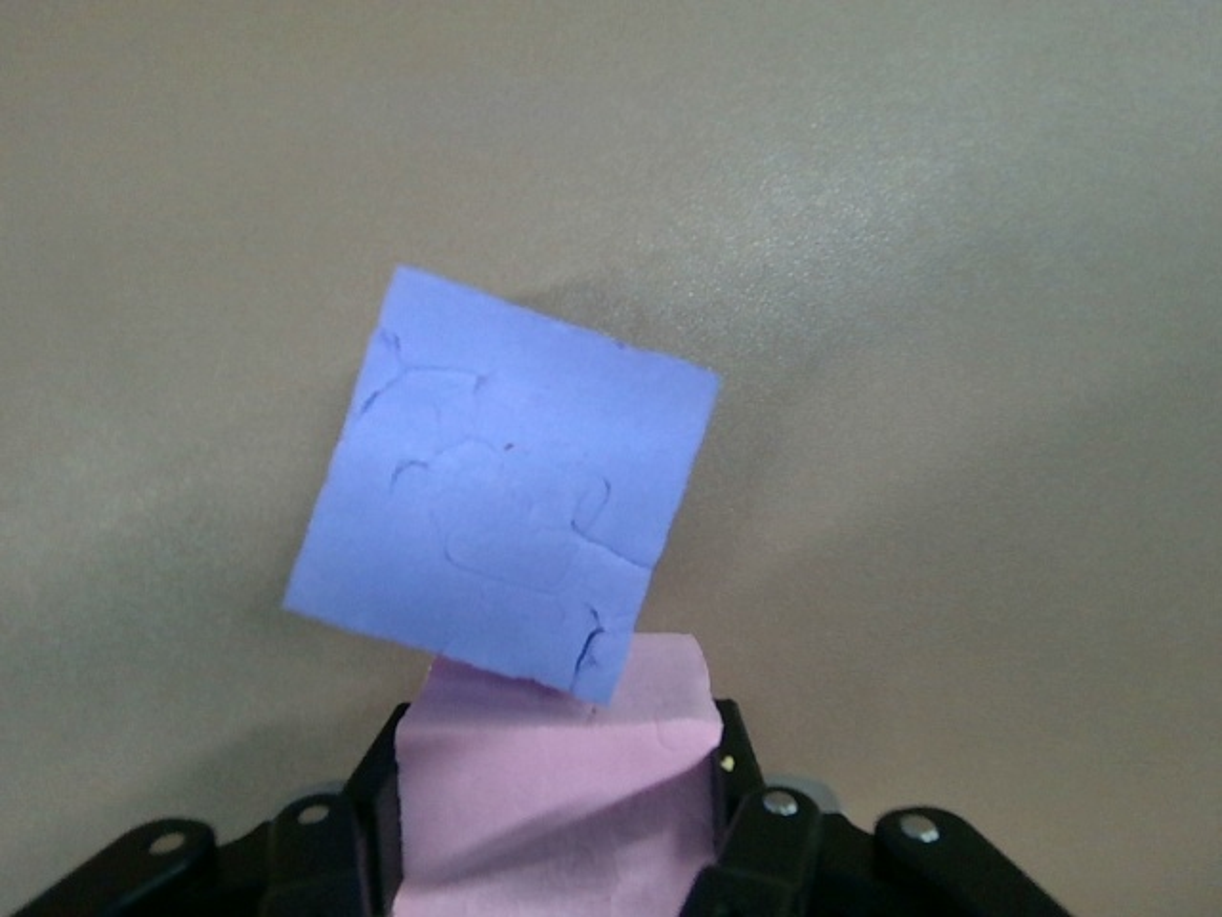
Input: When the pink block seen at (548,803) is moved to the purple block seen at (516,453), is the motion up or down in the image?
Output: up
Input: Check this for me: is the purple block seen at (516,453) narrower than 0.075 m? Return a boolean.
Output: true
